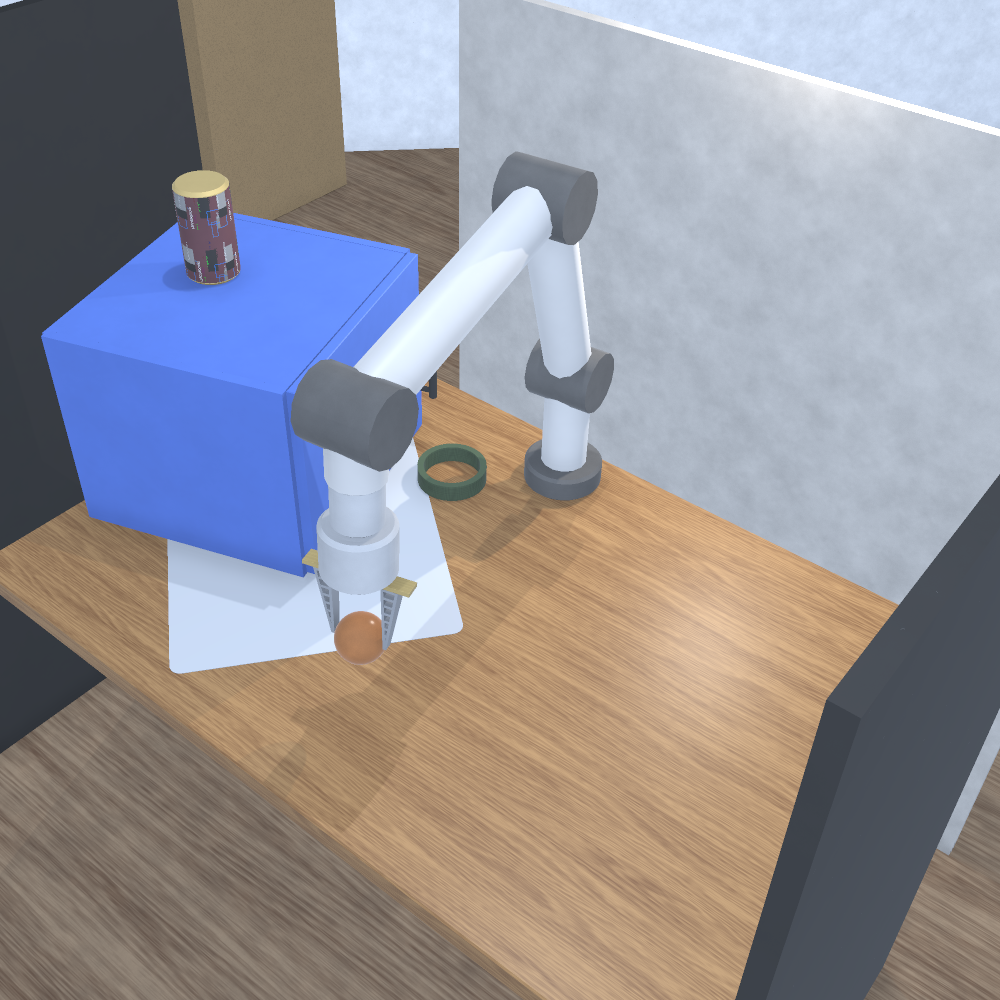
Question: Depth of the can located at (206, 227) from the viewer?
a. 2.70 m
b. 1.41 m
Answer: b. 1.41 m

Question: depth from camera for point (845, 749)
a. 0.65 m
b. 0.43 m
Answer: a. 0.65 m

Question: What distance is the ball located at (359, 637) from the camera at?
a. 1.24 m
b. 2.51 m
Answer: a. 1.24 m

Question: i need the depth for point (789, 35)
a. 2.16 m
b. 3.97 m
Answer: b. 3.97 m

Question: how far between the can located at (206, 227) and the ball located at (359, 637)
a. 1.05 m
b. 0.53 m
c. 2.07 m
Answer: b. 0.53 m

